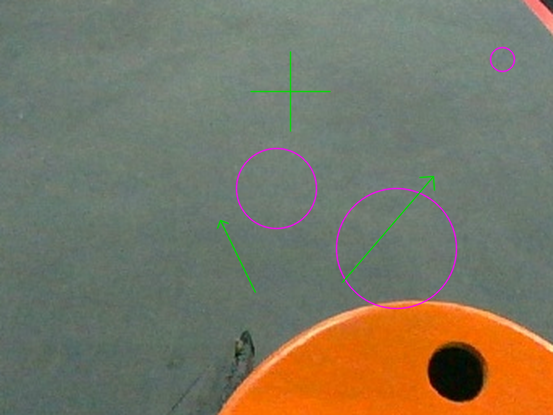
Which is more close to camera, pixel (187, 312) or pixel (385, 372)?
pixel (385, 372)
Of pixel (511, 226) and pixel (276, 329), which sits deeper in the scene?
pixel (511, 226)
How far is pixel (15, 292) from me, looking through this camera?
43.7cm
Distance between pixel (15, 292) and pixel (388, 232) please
26.5cm
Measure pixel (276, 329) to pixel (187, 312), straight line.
5.9cm
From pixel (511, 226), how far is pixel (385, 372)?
46.8cm
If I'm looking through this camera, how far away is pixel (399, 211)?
51.8cm
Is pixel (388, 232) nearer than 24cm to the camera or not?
no
